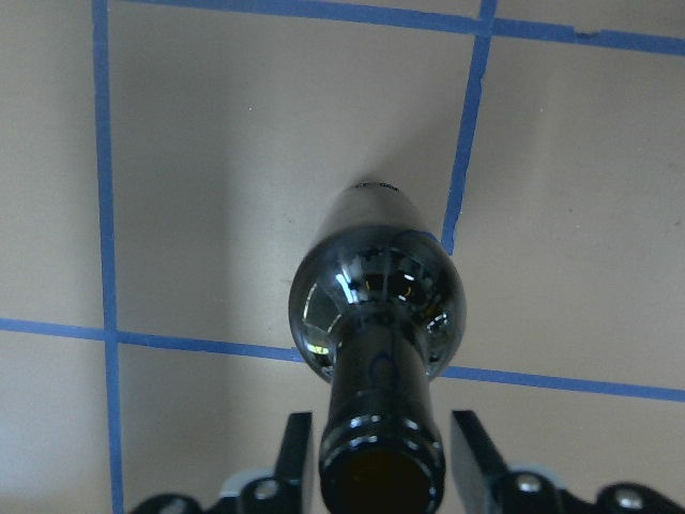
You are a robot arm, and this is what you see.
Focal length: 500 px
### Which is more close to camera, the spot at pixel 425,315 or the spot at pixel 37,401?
spot at pixel 425,315

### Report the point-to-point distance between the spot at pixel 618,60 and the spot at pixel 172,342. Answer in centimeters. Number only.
36.1

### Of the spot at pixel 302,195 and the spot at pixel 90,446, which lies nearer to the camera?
spot at pixel 302,195

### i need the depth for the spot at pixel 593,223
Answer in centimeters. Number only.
33.9

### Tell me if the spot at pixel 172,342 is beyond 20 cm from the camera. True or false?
true

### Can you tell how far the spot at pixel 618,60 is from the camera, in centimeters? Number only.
30.9

